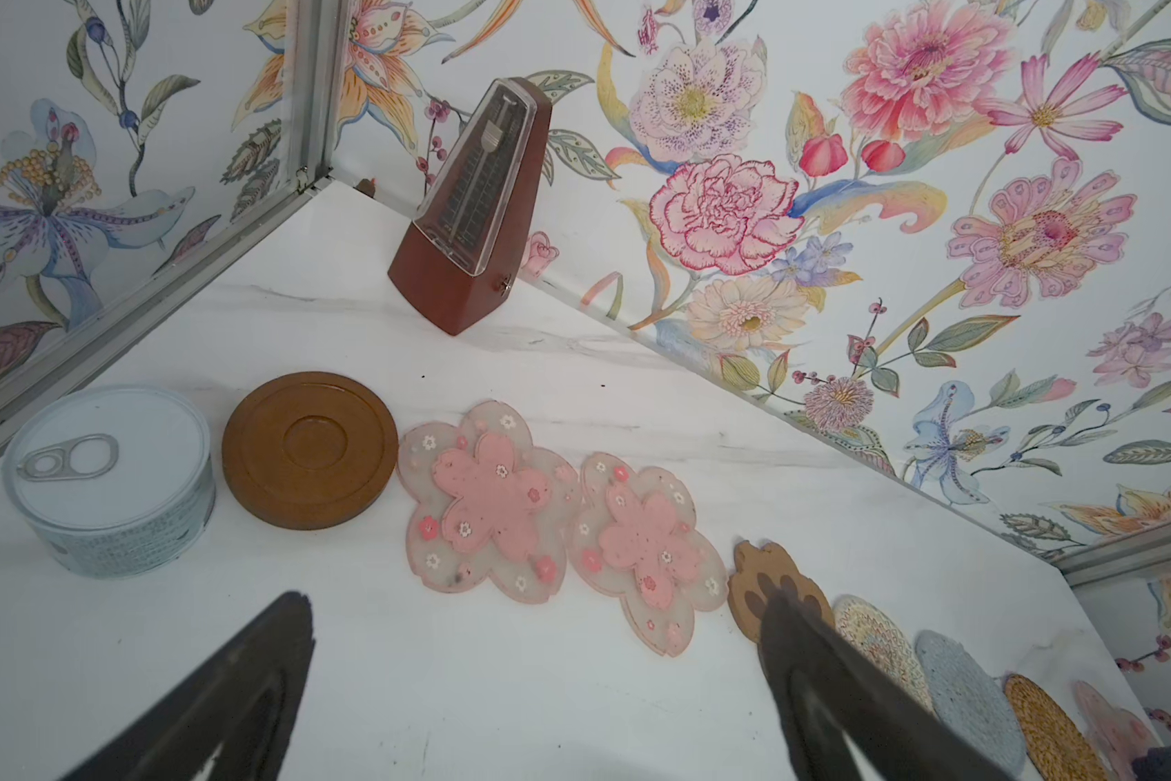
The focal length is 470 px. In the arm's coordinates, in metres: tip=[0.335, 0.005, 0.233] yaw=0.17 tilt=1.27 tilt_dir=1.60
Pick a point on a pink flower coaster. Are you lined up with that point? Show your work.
Pink flower coaster: pixel (637, 549)
Going straight down, the gripper lands at: (360, 759)
Error right in the picture ≈ 0.192 m
Error up in the picture ≈ 0.133 m
Picture right, in the arm's axes = (cos(yaw), sin(yaw)) = (cos(0.17), sin(0.17)) = (0.986, 0.169)
Picture up, in the arm's axes = (-sin(yaw), cos(yaw)) = (-0.169, 0.986)
Move = error right · picture right + error up · picture up = 0.192 · (0.986, 0.169) + 0.133 · (-0.169, 0.986) = (0.167, 0.164) m
New position = tip + move = (0.335, 0.005) + (0.167, 0.164) = (0.502, 0.169) m
Distance to move = √(0.167² + 0.164²) = 0.234 m
Lined up (within 0.02 m)? 0.234 ≥ 0.02, so no
